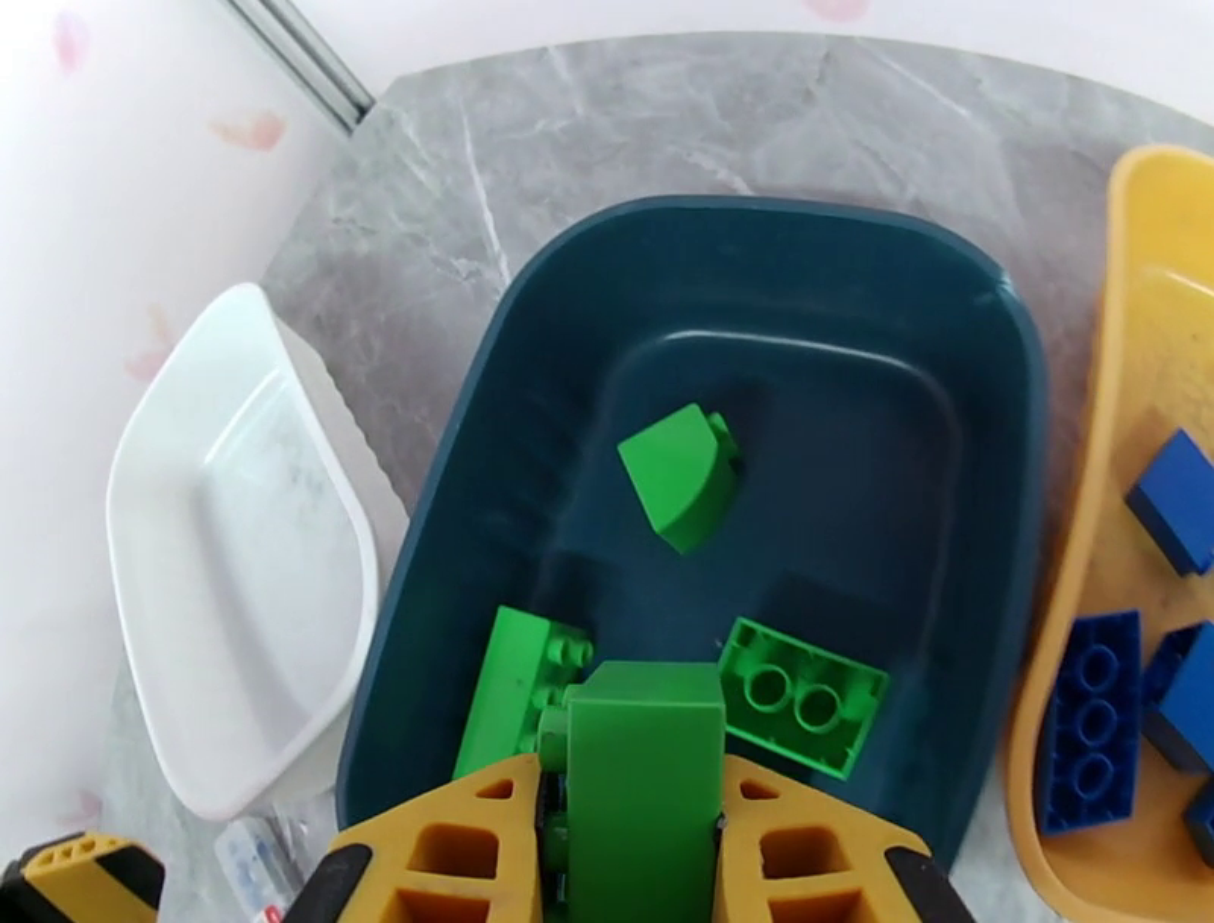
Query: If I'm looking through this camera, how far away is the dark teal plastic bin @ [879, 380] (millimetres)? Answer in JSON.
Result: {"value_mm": 207}
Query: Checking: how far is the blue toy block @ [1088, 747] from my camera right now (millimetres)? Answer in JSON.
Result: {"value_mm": 127}
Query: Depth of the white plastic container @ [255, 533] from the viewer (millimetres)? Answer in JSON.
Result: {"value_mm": 296}
